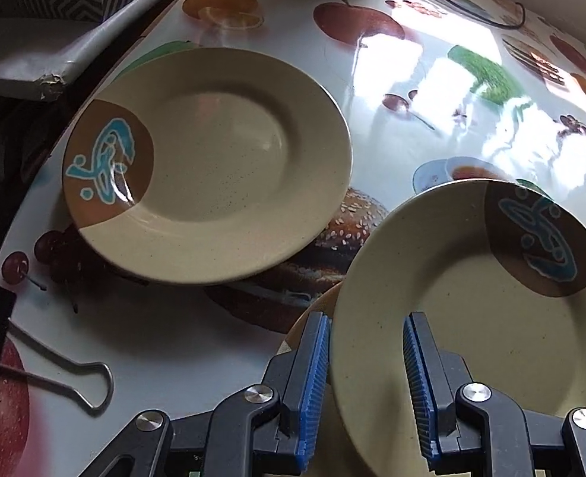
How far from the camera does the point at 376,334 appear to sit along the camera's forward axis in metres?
0.120

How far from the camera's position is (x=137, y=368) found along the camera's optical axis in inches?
5.40

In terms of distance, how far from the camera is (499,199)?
0.464 feet

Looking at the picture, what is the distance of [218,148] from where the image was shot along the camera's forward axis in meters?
0.181

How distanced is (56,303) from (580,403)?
24.4 cm

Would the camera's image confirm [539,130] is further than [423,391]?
Yes

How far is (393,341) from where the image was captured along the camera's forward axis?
0.402 feet

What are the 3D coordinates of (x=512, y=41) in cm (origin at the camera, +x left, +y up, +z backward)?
(-25.0, 23.8, -33.1)

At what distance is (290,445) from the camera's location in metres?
0.068

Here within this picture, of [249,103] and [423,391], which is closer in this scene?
[423,391]

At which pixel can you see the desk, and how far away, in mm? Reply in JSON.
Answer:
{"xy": [425, 112], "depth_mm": 230}

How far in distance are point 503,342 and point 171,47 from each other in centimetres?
26.8

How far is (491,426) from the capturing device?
59 millimetres

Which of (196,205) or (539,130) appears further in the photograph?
(539,130)

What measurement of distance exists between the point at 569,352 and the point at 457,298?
0.066 metres

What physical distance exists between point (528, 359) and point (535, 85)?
0.980ft

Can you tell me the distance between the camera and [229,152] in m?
0.181

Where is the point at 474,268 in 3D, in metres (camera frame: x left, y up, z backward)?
(-0.075, -0.013, -0.139)
